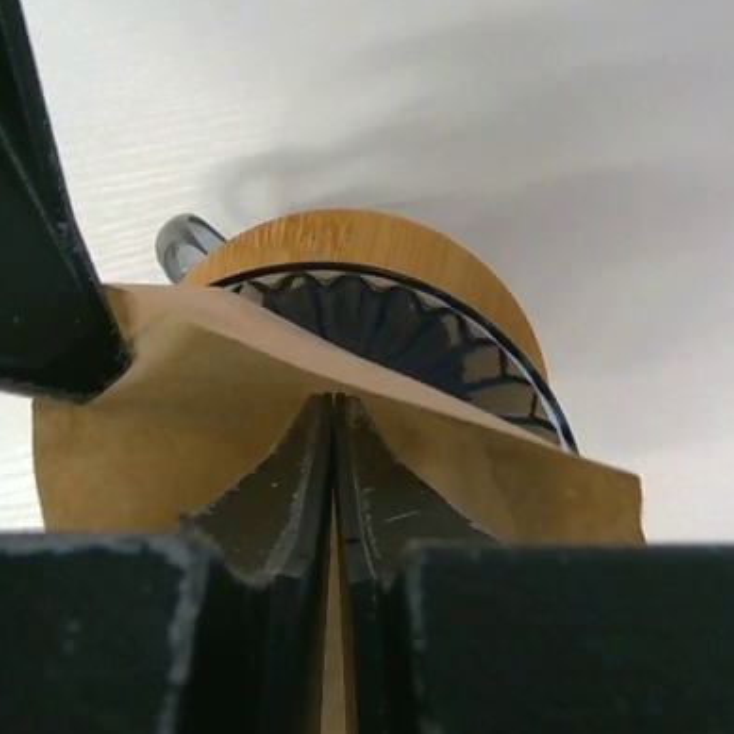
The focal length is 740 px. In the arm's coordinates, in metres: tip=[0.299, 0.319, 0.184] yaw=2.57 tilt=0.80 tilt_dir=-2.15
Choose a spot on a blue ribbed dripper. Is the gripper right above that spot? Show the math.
Blue ribbed dripper: at (397, 333)
Spot straight below the gripper: (336, 335)
Gap right in the image ≈ 0.014 m
Gap up in the image ≈ 0.015 m
Image right, in the arm's axes = (cos(yaw), sin(yaw)) = (cos(2.57), sin(2.57)) = (-0.841, 0.541)
Image up, in the arm's axes = (-sin(yaw), cos(yaw)) = (-0.541, -0.841)
Move = gap right × image right + gap up × image up = 0.014 × (-0.841, 0.541) + 0.015 × (-0.541, -0.841) = (-0.020, -0.005) m
Target = tip + move = (0.299, 0.319) + (-0.020, -0.005) = (0.279, 0.314) m
Distance to move = √((-0.020)² + (-0.005)²) = 0.021 m
Lined up (within 0.02 m)? 0.021 ≥ 0.02, so no
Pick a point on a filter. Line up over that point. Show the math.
Filter: at (170, 427)
Spot straight below the gripper: (336, 335)
Gap right in the image ≈ -0.027 m
Gap up in the image ≈ 0.003 m
Image right, in the arm's axes = (cos(yaw), sin(yaw)) = (cos(2.57), sin(2.57)) = (-0.841, 0.541)
Image up, in the arm's axes = (-sin(yaw), cos(yaw)) = (-0.541, -0.841)
Move = gap right × image right + gap up × image up = -0.027 × (-0.841, 0.541) + 0.003 × (-0.541, -0.841) = (0.021, -0.017) m
Target = tip + move = (0.299, 0.319) + (0.021, -0.017) = (0.320, 0.302) m
Distance to move = √(0.021² + (-0.017)²) = 0.027 m
Lined up to begin with (within 0.02 m)? 0.027 ≥ 0.02, so no
